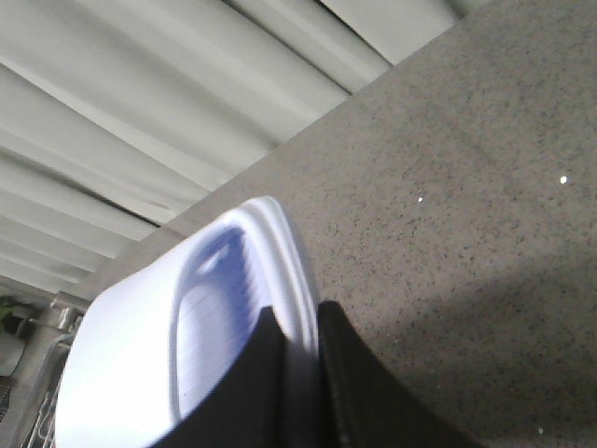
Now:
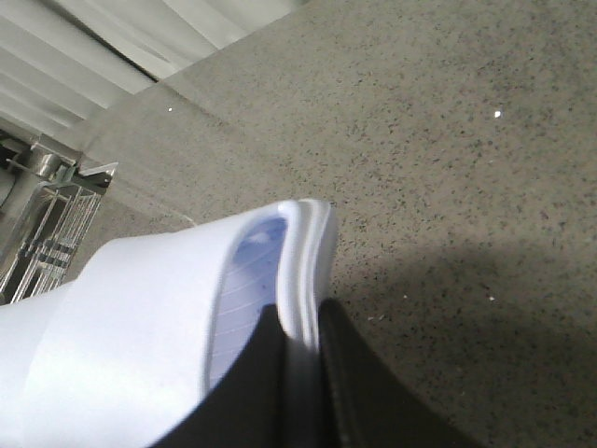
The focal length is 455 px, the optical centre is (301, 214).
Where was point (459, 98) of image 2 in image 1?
[394, 194]
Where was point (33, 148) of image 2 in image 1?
[51, 306]
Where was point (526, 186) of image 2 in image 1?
[446, 241]
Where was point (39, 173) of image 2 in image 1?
[59, 326]
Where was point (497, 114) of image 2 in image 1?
[420, 200]
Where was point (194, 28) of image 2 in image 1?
[190, 179]
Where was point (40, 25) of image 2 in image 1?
[58, 199]
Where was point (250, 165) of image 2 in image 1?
hidden
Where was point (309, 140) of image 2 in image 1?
hidden
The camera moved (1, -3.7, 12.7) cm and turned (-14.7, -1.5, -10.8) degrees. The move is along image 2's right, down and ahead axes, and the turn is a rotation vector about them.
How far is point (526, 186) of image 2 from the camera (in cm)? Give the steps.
Same point in image 1: (446, 241)
Lens distortion: small
With the camera's turn undone = (446, 241) rotated by (14.7, 1.5, 10.8) degrees = (464, 152)
Disparity in x = 464 − 526 = -62 px
Pixels from centre = 464 − 301 = 163 px
Depth = (focal length × move right − pixels from centre × move ahead) ÷ disparity = (455 × 1 − 163 × 12.7) ÷ (-62) = (455 − 2070.1) ÷ (-62) = -1615.1 ÷ (-62) = 26.0 cm
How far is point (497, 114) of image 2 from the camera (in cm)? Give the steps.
Same point in image 1: (420, 200)
Lens distortion: small
With the camera's turn undone = (420, 200) rotated by (14.7, 1.5, 10.8) degrees = (449, 105)
Disparity in x = 449 − 497 = -48 px
Pixels from centre = 449 − 301 = 148 px
Depth = (focal length × move right − pixels from centre × move ahead) ÷ disparity = (455 × 1 − 148 × 12.7) ÷ (-48) = (455 − 1879.6) ÷ (-48) = -1424.6 ÷ (-48) = 29.7 cm
